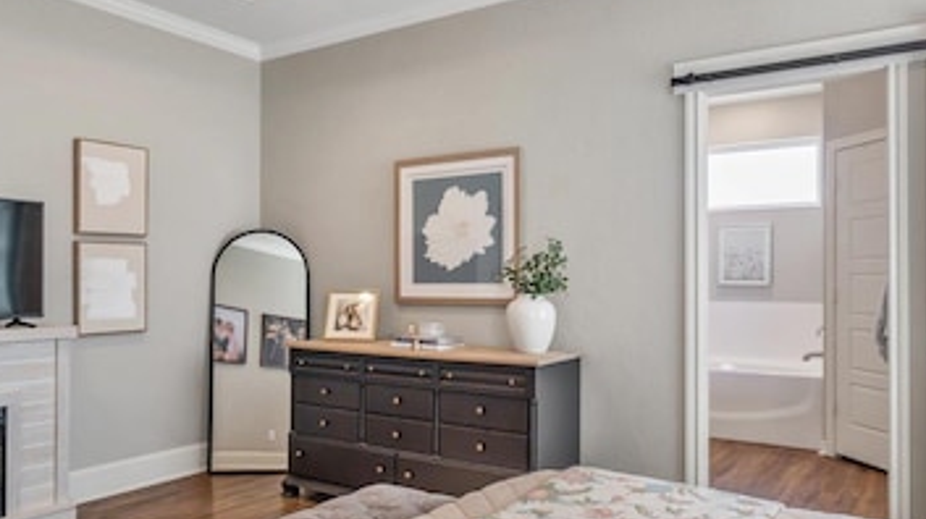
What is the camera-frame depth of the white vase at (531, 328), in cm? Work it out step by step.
Opposite edges: (531, 295), (531, 354)
True span across the line of sight: about 30.2 cm
Span in pixels = 354 - 295 = 59 px
Focal length: about 720 px
Depth = focal length * true span / span in pixels = 720 * 30.2 / 59 = 368.5 cm
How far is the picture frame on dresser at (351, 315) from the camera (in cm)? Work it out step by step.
Opposite edges: (325, 315), (377, 315)
True span across the line of sight: about 31.9 cm
Span in pixels = 377 - 325 = 52 px
Depth = focal length * true span / span in pixels = 720 * 31.9 / 52 = 441.7 cm
